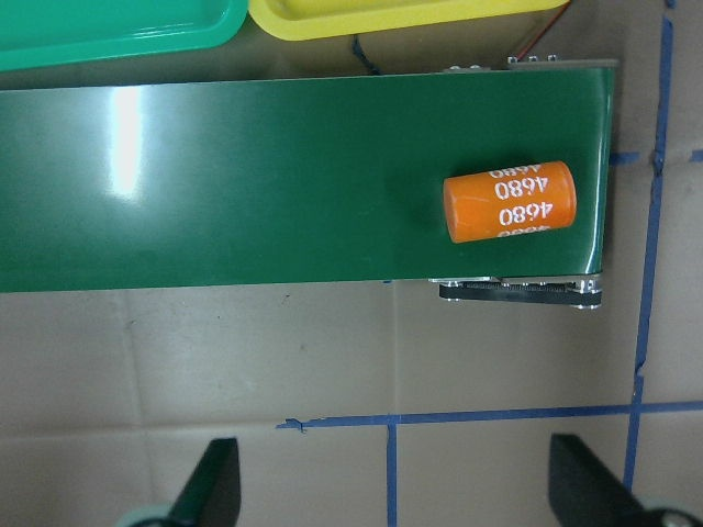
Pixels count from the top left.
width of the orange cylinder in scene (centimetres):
4.7
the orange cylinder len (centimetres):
9.2
